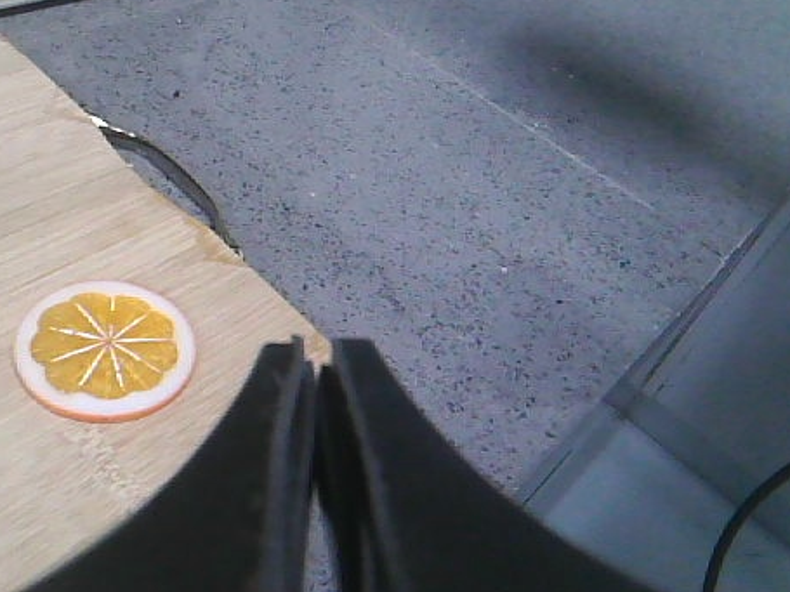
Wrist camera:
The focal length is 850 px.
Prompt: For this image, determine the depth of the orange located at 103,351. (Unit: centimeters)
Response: 28.2

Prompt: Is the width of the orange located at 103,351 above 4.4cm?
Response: yes

